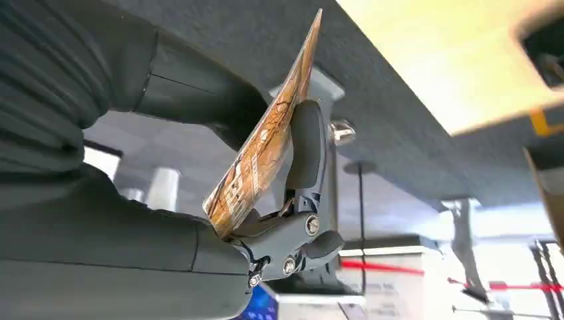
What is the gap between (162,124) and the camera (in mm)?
2042

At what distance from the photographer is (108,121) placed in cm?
203.0
